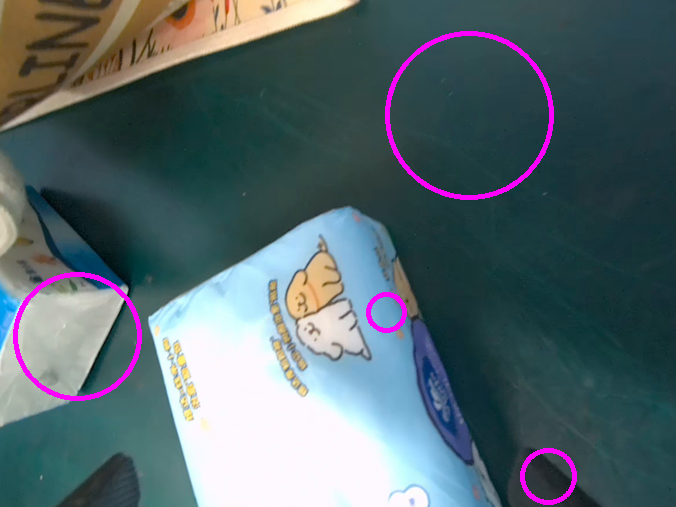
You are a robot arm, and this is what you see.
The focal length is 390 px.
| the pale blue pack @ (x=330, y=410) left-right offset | 0.5 centimetres to the right |
